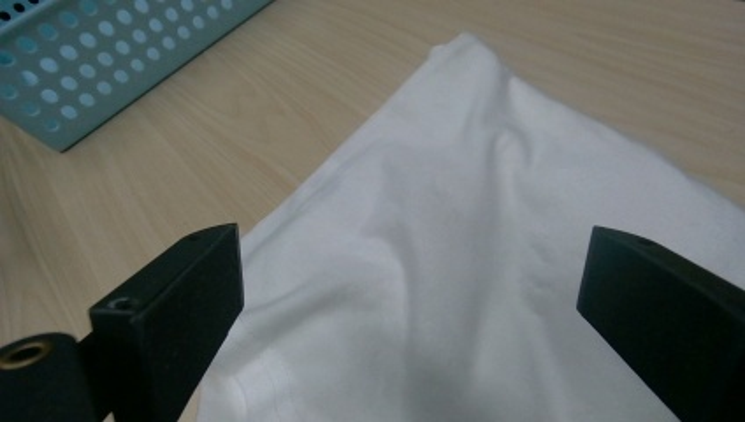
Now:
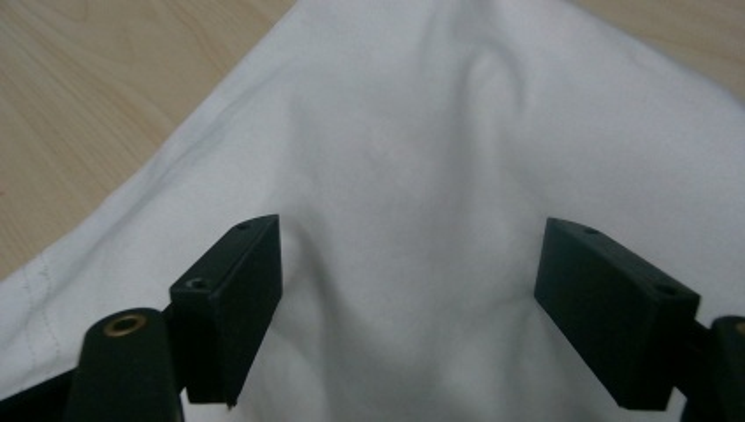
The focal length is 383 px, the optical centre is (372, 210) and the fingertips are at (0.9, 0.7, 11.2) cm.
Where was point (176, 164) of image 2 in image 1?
[307, 201]
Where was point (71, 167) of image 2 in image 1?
[229, 207]
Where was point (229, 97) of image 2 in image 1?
[341, 161]
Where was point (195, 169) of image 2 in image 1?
[322, 203]
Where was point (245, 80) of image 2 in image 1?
[351, 150]
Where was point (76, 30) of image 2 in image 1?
[232, 123]
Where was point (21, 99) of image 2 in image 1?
[197, 165]
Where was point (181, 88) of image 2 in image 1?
[302, 157]
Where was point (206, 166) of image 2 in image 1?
[329, 200]
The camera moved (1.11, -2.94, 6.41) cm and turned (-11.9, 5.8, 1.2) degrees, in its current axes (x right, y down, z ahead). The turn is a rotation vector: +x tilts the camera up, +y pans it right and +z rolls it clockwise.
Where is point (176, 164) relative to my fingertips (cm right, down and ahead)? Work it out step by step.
Match in image 1: (307, 201)
Lens distortion: small
Corrected for the turn = (307, 201) rotated by (11.9, -5.8, -1.2) degrees = (263, 120)
Disparity in x = 263 - 176 = 87 px
Pixels from centre = 263 - 372 = -109 px
Depth = (focal length * move right - pixels from centre * move ahead) / disparity = (383 * 1.11 - (-109) * 6.41) / 87 = (425.13 - (-698.69)) / 87 = 1123.82 / 87 = 12.9 cm
Right of the camera = (x - centre x) * depth / focal length = (176 - 372) * 12.9 / 383 = -6.6 cm
Down from the camera = (y - centre y) * depth / focal length = (164 - 210) * 12.9 / 383 = -1.5 cm
From the fingertips = (right, down, depth) - fingertips = (-6.6, -1.5, 12.9) - (0.9, 0.7, 11.2) = (-7.5, -2.2, 1.7) cm
If I closed now, would that point be between the fingertips? no
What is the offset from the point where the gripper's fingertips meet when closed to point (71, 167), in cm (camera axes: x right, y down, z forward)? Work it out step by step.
Match in image 1: (229, 207)
Lens distortion: small
Corrected for the turn = (229, 207) rotated by (11.9, -5.8, -1.2) degrees = (178, 128)
Disparity in x = 178 - 71 = 107 px
Pixels from centre = 178 - 372 = -194 px
Depth = (focal length * move right - pixels from centre * move ahead) / disparity = (383 * 1.11 - (-194) * 6.41) / 107 = (425.13 - (-1243.54)) / 107 = 1668.67 / 107 = 15.6 cm
Right of the camera = (x - centre x) * depth / focal length = (71 - 372) * 15.6 / 383 = -12.3 cm
Down from the camera = (y - centre y) * depth / focal length = (167 - 210) * 15.6 / 383 = -1.8 cm
From the fingertips = (right, down, depth) - fingertips = (-12.3, -1.8, 15.6) - (0.9, 0.7, 11.2) = (-13.2, -2.5, 4.4) cm
If I closed now, would that point be between the fingertips? no
